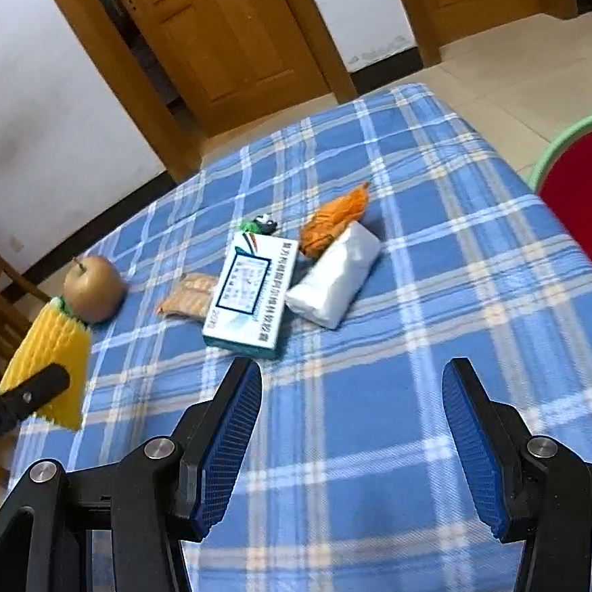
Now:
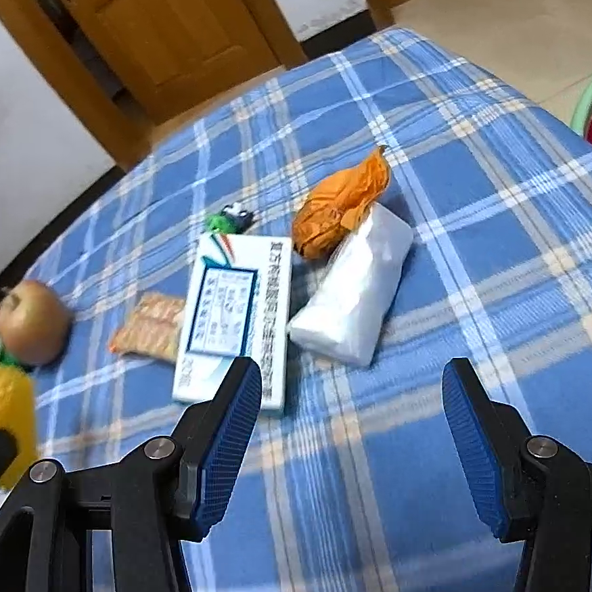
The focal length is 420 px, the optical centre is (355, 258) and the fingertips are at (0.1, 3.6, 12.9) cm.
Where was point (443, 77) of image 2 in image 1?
[434, 129]
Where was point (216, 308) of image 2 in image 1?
[240, 281]
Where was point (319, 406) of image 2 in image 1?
[298, 353]
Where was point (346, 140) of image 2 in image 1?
[352, 174]
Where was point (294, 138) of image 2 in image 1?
[315, 169]
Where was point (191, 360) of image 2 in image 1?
[218, 312]
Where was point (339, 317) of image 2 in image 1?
[318, 293]
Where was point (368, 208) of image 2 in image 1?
[348, 224]
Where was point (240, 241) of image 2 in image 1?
[263, 239]
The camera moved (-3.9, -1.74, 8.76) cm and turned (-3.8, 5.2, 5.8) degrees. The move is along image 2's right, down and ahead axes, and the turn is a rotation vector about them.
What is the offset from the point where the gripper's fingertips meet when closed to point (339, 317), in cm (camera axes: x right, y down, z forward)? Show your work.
Match in image 1: (318, 293)
Lens distortion: small
Without the rotation = (318, 293) rotated by (3.8, -5.2, -5.8) degrees = (282, 271)
Parallax in x = 282 - 339 = -57 px
Pixels from centre = 282 - 355 = -73 px
Depth = (focal length * move right - pixels from centre * move ahead) / parallax = (420 * (-3.9) - (-73) * 8.76) / (-57) = (-1638 - (-639.48)) / (-57) = -998.52 / (-57) = 17.5 cm
Right of the camera = (x - centre x) * depth / focal length = (339 - 355) * 17.5 / 420 = -0.7 cm
Down from the camera = (y - centre y) * depth / focal length = (317 - 258) * 17.5 / 420 = 2.5 cm
Offset = (right, down, depth) - fingertips = (-0.7, 2.5, 17.5) - (0.1, 3.6, 12.9) = (-0.8, -1.1, 4.6) cm
Between the fingers? no
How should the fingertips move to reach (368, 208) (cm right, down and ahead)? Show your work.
Match in image 1: (348, 224)
Lens distortion: small
Without the rotation = (348, 224) rotated by (3.8, -5.2, -5.8) degrees = (305, 198)
Parallax in x = 305 - 368 = -63 px
Pixels from centre = 305 - 355 = -50 px
Depth = (focal length * move right - pixels from centre * move ahead) / parallax = (420 * (-3.9) - (-50) * 8.76) / (-63) = (-1638 - (-438)) / (-63) = -1200 / (-63) = 19.0 cm
Right of the camera = (x - centre x) * depth / focal length = (368 - 355) * 19.0 / 420 = 0.6 cm
Down from the camera = (y - centre y) * depth / focal length = (208 - 258) * 19.0 / 420 = -2.3 cm
Offset = (right, down, depth) - fingertips = (0.6, -2.3, 19.0) - (0.1, 3.6, 12.9) = (0.5, -5.9, 6.1) cm
Between the fingers? no
